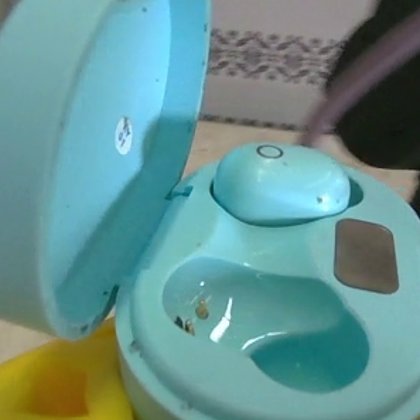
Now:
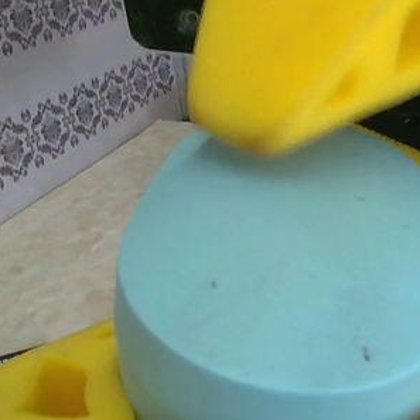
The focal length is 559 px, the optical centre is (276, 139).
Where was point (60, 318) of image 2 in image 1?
out of view
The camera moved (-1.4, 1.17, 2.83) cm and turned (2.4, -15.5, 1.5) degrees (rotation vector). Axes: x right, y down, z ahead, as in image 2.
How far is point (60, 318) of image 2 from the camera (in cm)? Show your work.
In image 1: out of view, so can't triangulate
Depth ≈ 44.7 cm
